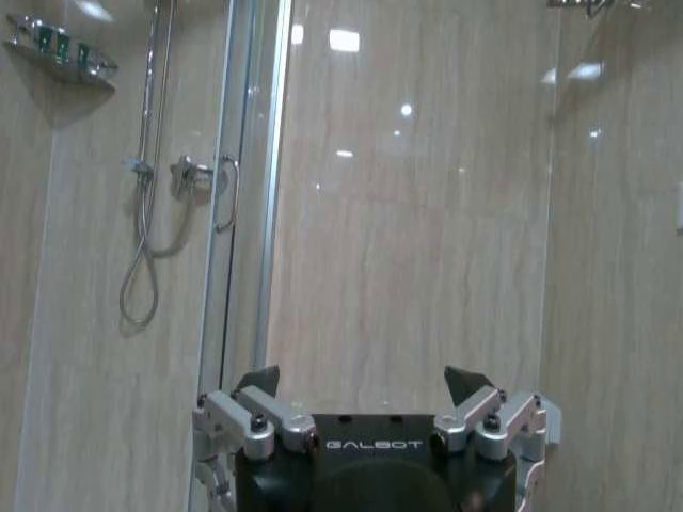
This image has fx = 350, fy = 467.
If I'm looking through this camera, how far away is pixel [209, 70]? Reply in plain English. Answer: Pixel [209, 70] sits about 4 feet away.
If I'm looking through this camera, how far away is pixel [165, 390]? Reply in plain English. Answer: Pixel [165, 390] sits about 4 feet away.
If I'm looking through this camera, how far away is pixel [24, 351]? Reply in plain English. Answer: Pixel [24, 351] sits about 4 feet away.
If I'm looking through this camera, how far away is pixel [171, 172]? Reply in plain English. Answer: Pixel [171, 172] sits about 4 feet away.
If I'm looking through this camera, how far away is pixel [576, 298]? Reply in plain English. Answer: Pixel [576, 298] sits about 4 feet away.
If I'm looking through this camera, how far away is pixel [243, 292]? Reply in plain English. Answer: Pixel [243, 292] sits about 4 feet away.
